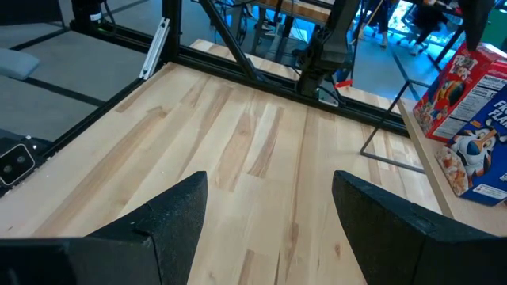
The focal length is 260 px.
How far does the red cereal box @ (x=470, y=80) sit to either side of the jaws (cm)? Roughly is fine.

26 centimeters to the right

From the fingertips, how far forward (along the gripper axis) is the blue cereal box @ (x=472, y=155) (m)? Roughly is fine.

0.16 meters

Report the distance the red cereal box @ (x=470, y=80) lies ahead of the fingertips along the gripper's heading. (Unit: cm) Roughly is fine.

23 centimeters

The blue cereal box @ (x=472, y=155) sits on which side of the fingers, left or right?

Right

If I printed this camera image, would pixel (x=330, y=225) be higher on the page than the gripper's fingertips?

No

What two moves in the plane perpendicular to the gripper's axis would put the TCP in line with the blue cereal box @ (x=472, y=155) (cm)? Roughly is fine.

23 centimeters to the right; 6 centimeters down

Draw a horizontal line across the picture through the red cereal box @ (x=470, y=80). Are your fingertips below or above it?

Below

